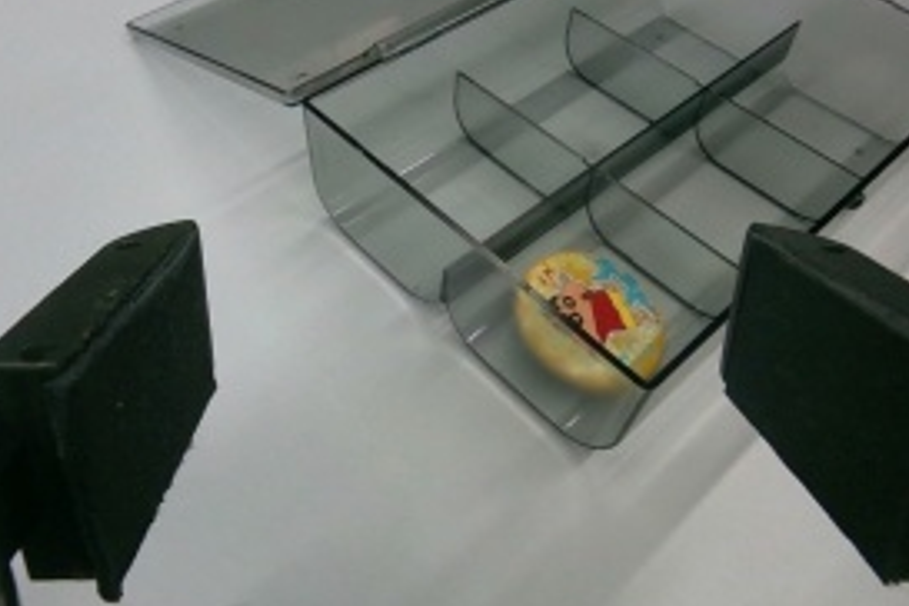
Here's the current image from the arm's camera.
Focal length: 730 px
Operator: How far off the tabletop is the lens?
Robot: approx. 178 millimetres
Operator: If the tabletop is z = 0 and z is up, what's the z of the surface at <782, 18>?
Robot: approx. 24 millimetres
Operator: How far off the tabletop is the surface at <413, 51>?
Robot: approx. 43 millimetres
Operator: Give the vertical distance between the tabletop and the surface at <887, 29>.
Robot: approx. 38 millimetres
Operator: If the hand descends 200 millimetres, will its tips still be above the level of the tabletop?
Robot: no
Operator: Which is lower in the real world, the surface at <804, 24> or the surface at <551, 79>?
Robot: the surface at <551, 79>
